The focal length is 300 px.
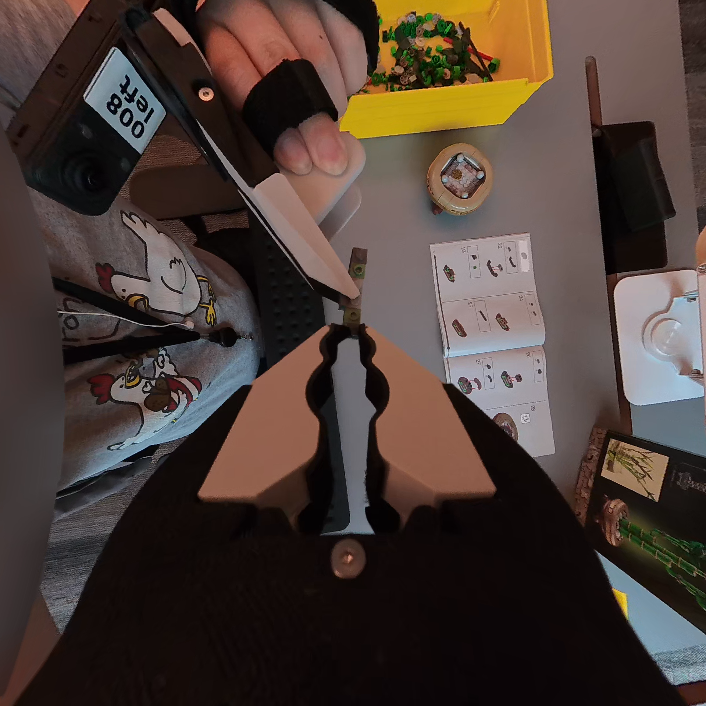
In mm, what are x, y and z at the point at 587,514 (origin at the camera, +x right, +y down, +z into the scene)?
(393, 271, 497)

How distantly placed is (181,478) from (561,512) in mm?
82

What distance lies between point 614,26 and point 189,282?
32.57 inches

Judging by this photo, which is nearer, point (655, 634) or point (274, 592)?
point (274, 592)

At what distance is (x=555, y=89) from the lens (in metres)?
0.507

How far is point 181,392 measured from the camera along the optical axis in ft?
1.250

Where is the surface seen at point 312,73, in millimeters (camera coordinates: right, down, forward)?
(-17, -118, 125)

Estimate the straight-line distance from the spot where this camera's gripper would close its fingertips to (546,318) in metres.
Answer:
0.497

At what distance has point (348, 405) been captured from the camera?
1.642 ft

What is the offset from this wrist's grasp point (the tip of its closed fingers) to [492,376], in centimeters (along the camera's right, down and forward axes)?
(24.2, 5.3, 35.8)

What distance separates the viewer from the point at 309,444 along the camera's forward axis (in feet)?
0.247

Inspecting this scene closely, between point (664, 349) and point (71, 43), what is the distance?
78.5 centimetres

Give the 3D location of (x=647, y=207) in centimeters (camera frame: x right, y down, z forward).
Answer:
(47.4, -23.4, 47.7)

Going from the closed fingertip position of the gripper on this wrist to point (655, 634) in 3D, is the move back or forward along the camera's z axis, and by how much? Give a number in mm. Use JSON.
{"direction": "forward", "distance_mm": 384}

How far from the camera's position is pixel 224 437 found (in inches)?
3.06

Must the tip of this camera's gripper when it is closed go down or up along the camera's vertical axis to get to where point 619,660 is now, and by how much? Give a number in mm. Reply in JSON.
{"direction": "down", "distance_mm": 57}

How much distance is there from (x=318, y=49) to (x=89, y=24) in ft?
0.358

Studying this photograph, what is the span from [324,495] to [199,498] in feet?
1.519

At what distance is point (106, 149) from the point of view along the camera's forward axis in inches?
6.31

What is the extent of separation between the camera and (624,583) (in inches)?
20.88

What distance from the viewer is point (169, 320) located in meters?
0.377

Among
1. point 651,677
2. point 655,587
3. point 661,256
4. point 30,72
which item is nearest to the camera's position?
point 651,677

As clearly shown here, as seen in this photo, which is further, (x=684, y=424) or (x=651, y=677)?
(x=684, y=424)

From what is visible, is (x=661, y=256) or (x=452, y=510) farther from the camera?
(x=661, y=256)

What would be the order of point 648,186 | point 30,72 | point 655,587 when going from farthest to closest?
point 648,186
point 655,587
point 30,72

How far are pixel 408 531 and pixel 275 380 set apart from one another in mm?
59

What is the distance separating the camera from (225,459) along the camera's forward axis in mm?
72
